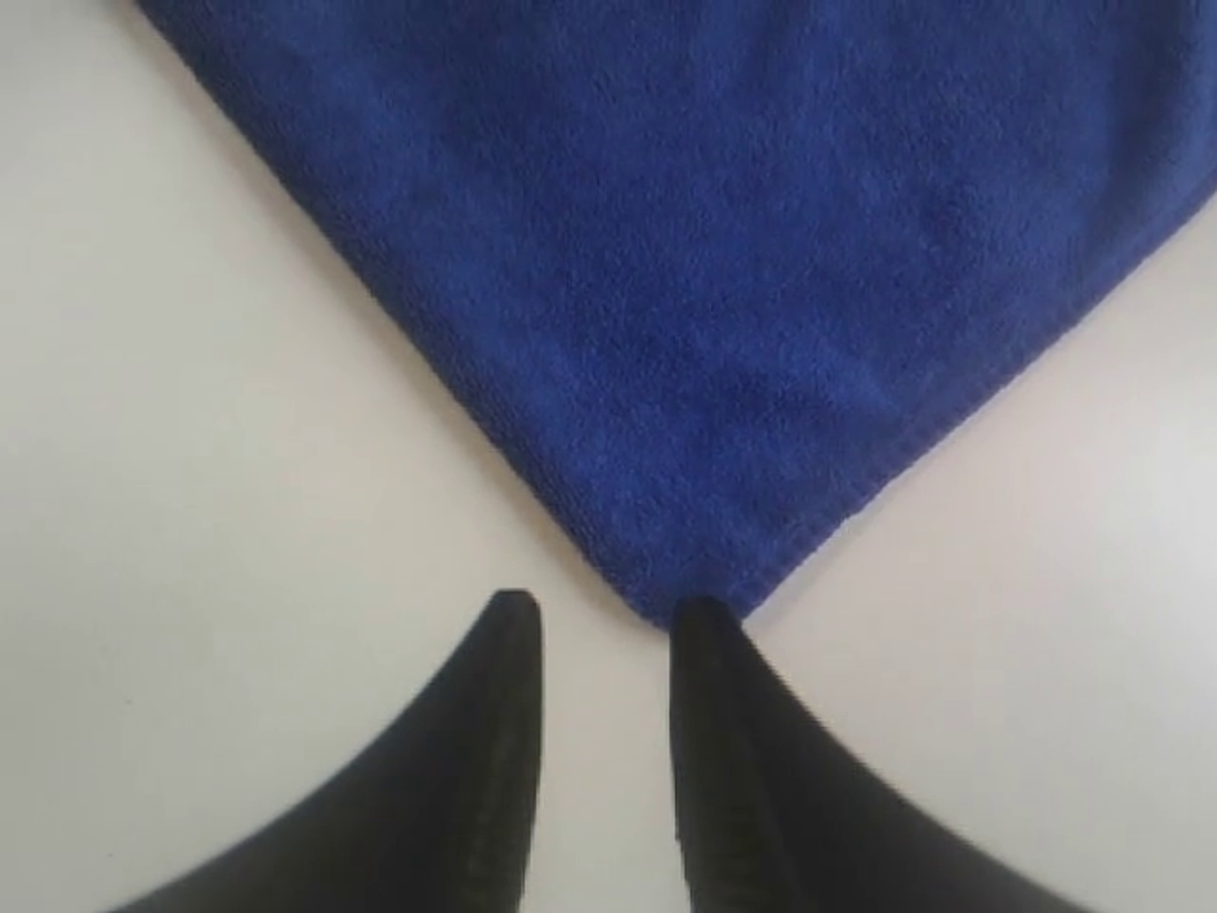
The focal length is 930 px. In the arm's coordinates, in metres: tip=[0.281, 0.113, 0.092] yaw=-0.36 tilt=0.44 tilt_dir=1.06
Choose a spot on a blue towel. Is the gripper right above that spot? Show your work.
Blue towel: at (715, 252)
Where the gripper would land: (567, 595)
Gap right in the image ≈ 0.031 m
Gap up in the image ≈ 0.077 m
Image right, in the arm's axes = (cos(yaw), sin(yaw)) = (cos(-0.36), sin(-0.36)) = (0.936, -0.352)
Image up, in the arm's axes = (-sin(yaw), cos(yaw)) = (0.352, 0.936)
Move = gap right × image right + gap up × image up = 0.031 × (0.936, -0.352) + 0.077 × (0.352, 0.936) = (0.056, 0.061) m
Target = tip + move = (0.281, 0.113) + (0.056, 0.061) = (0.337, 0.174) m
Distance to move = √(0.056² + 0.061²) = 0.083 m
Lined up (within 0.02 m)? 0.083 ≥ 0.02, so no
